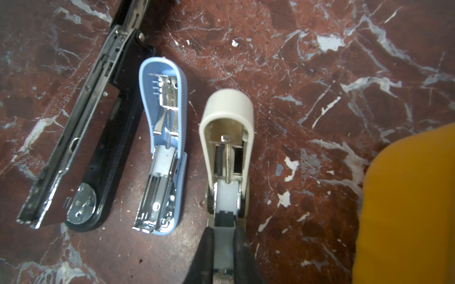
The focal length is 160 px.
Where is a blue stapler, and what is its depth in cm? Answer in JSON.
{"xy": [161, 77], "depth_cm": 10.0}
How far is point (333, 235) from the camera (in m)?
0.11
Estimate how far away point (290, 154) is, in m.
0.12
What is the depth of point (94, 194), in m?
0.12
